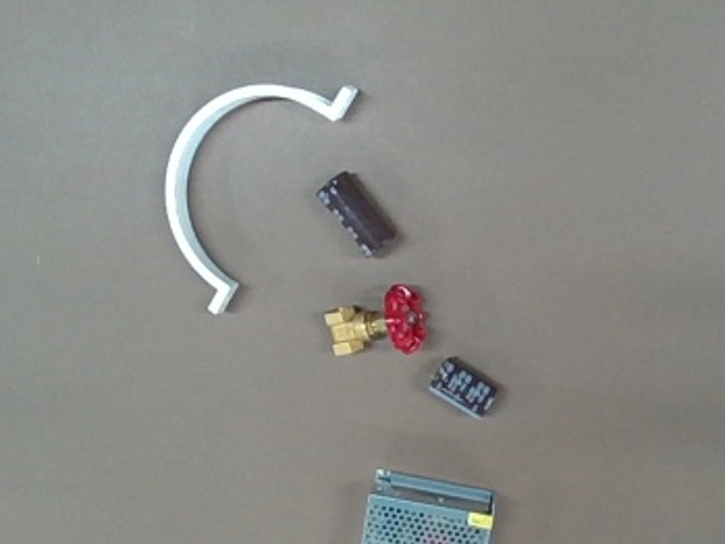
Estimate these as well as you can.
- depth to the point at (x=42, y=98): 26 inches
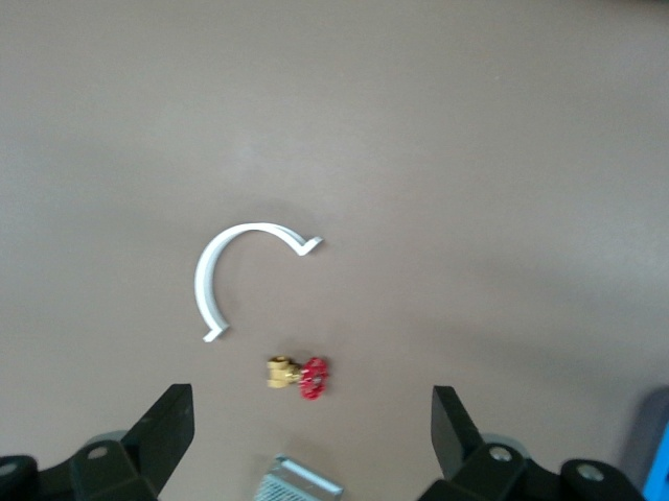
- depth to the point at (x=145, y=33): 21 inches
